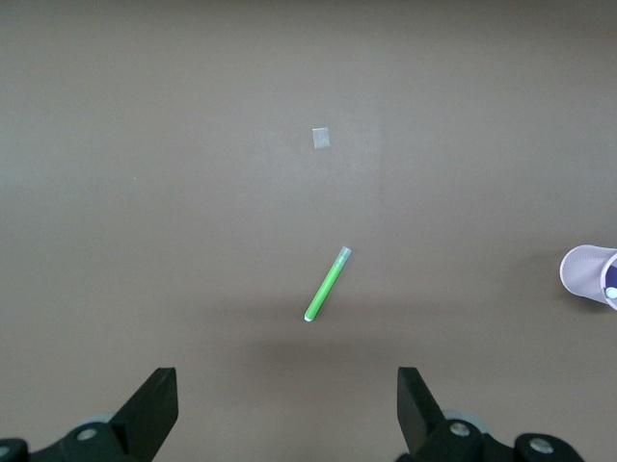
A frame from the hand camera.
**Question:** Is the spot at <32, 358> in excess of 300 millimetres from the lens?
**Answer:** Yes.

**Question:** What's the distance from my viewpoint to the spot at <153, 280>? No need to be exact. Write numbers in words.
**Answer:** Five hundred ninety-nine millimetres.

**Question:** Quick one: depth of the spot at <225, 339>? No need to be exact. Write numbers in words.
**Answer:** Six hundred one millimetres.

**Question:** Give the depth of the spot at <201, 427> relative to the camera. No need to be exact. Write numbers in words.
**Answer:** Six hundred twelve millimetres.

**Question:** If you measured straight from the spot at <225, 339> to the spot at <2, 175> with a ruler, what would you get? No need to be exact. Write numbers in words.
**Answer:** Four hundred forty-five millimetres.

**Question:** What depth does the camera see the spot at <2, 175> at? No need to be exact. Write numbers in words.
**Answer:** Five hundred ninety-seven millimetres.

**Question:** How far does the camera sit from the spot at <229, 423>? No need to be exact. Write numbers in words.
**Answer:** Six hundred ten millimetres.

